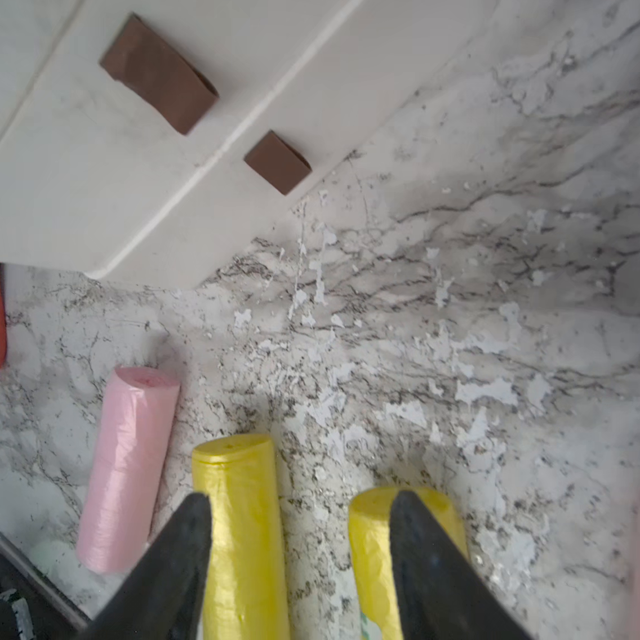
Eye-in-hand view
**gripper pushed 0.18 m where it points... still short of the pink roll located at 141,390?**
No.

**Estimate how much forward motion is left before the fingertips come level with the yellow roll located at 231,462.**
The yellow roll located at 231,462: 0.089 m.

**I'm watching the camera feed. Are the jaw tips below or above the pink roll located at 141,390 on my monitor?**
The jaw tips appear below the pink roll located at 141,390 in the camera image.

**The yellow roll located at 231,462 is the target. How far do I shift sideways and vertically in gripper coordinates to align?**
It's 0.033 m left and 0.083 m down in the gripper's frame.

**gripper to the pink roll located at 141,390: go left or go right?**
Should be left.

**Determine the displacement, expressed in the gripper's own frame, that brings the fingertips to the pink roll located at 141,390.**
In the end effector's own frame, reaching the pink roll located at 141,390 takes a move of 0.102 m left, 0.079 m down and 0.142 m forward.

